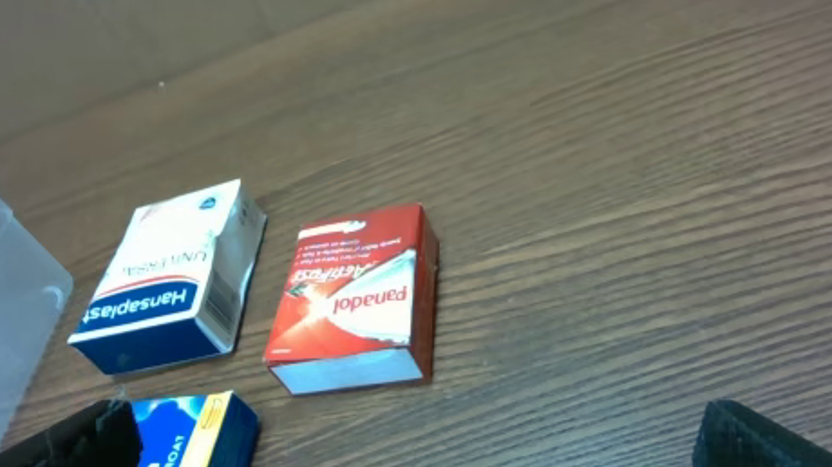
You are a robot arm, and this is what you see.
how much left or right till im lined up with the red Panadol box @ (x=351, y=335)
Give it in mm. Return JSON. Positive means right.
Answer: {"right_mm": -26}
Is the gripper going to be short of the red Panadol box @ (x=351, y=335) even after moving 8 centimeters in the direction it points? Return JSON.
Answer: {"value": true}
